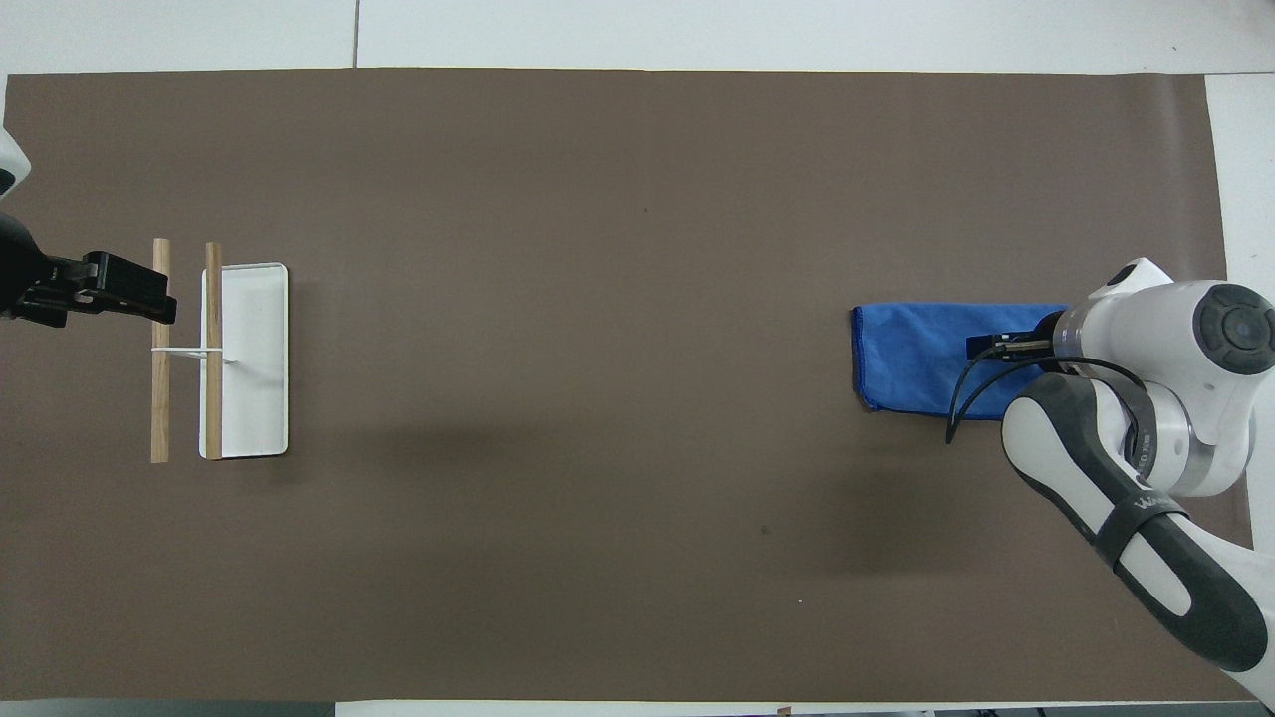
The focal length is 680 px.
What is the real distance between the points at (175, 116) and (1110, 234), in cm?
122.0
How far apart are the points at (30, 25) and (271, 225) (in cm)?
44.9
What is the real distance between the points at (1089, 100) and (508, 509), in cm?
91.7
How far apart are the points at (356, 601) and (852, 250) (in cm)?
75.0
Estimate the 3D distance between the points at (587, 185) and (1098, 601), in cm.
80.8
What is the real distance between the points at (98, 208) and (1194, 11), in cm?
147.4
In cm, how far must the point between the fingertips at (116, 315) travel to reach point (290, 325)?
30.4
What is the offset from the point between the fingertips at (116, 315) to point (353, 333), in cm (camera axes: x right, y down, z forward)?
6.4, 0.3, 30.5
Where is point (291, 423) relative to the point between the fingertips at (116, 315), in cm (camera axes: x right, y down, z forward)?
-0.6, 11.5, 29.0
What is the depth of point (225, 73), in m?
0.913
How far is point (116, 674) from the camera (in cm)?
81.2
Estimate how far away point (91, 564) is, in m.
0.827
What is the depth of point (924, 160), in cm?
88.5
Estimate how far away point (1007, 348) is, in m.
0.730
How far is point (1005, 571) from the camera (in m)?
0.823
